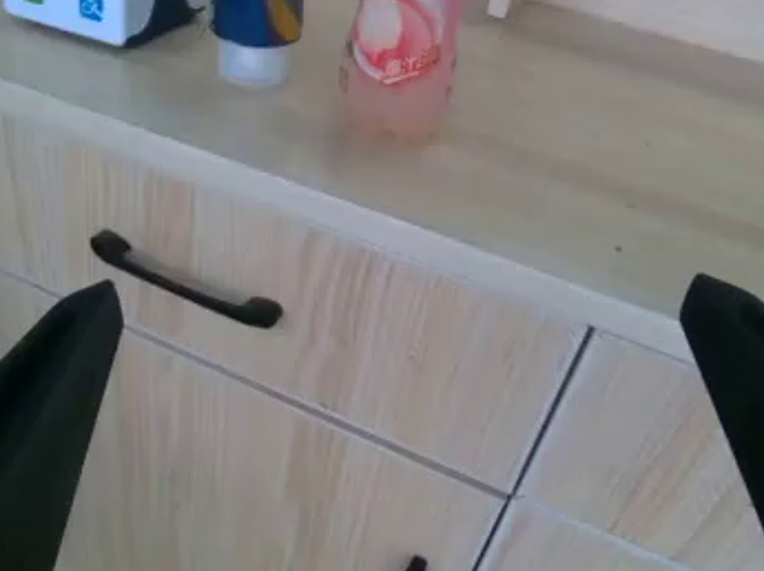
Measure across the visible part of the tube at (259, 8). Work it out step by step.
Physical size ≈ 5.4 cm
Opposite edges: (210, 7), (301, 10)
Size in pixels = √((301 - 210)² + (10 - 7)²) = 91 px
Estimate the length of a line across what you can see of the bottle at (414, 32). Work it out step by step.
Physical size ≈ 5.7 cm
Opposite edges: (353, 22), (457, 40)
Size in pixels = √((457 - 353)² + (40 - 22)²) = 106 px
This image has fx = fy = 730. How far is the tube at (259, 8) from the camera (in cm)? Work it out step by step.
Depth = focal length × physical size / size in pixels = 730 × 5.4 / 91 = 43.3 cm
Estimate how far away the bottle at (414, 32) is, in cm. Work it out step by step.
Depth = focal length × physical size / size in pixels = 730 × 5.7 / 106 = 39.3 cm
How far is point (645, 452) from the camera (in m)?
0.372
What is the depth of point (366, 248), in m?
0.366
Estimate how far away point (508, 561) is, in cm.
46.2
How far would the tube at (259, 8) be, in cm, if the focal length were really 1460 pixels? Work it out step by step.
Depth = focal length × physical size / size in pixels = 1460 × 5.4 / 91 = 86.6 cm
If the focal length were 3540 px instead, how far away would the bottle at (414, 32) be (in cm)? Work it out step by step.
Depth = focal length × physical size / size in pixels = 3540 × 5.7 / 106 = 190.4 cm
